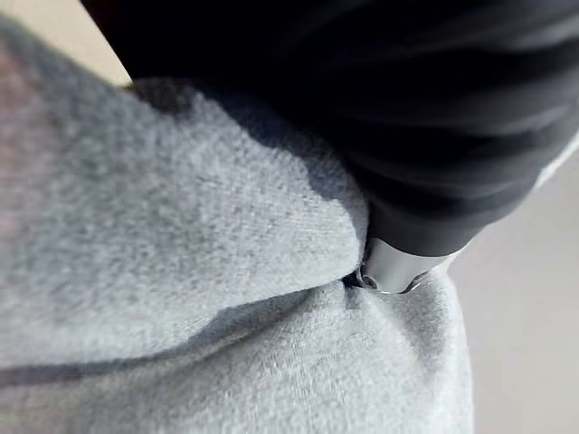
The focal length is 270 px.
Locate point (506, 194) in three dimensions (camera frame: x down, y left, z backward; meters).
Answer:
(-0.008, -0.054, -0.071)

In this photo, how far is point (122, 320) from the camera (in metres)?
0.064

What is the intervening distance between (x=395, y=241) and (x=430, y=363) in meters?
0.052

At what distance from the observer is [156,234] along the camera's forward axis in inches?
2.37

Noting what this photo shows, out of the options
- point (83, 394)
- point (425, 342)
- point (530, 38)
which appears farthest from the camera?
point (425, 342)

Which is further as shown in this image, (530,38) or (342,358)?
(342,358)

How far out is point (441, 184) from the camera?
0.063 m

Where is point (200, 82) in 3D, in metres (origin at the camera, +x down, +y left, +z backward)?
(-0.033, 0.022, -0.063)

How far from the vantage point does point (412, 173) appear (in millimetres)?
63

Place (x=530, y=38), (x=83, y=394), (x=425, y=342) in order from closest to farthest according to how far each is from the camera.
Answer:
(x=530, y=38), (x=83, y=394), (x=425, y=342)

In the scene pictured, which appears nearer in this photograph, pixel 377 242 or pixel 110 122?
pixel 110 122

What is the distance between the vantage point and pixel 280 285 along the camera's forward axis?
2.73 inches

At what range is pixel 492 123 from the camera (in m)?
0.053

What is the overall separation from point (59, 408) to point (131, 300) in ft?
0.108

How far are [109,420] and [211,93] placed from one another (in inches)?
3.19

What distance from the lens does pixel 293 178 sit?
0.222 ft

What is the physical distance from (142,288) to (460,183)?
0.076 metres

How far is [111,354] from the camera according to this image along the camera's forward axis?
0.068 metres

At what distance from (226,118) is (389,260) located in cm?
5.7

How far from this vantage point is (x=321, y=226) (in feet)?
0.224

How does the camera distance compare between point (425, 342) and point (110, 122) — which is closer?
point (110, 122)

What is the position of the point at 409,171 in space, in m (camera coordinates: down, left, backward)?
(-0.013, -0.026, -0.063)
